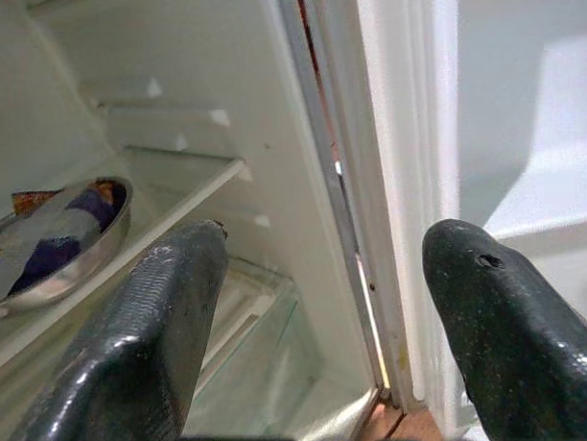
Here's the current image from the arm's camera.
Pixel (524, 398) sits 0.062 m from the camera.
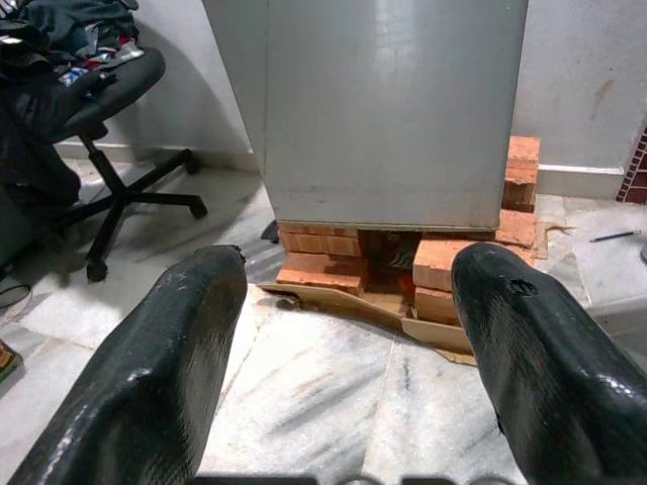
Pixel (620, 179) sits 1.009 m from the camera.
